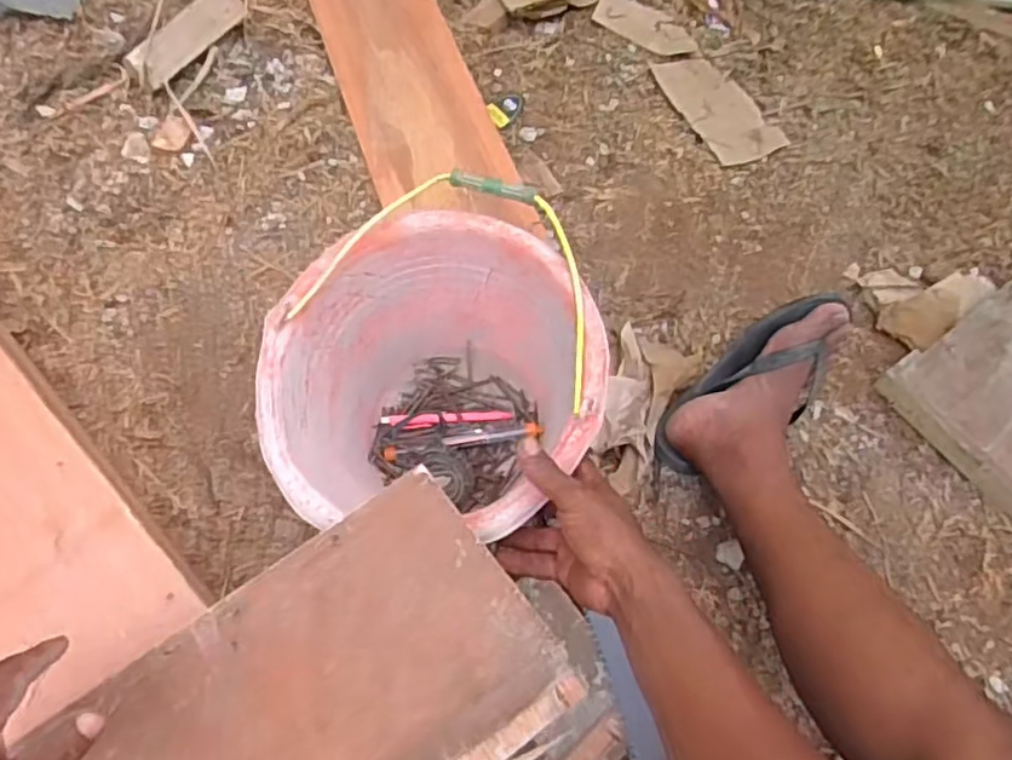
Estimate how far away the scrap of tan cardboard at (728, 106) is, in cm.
111.3
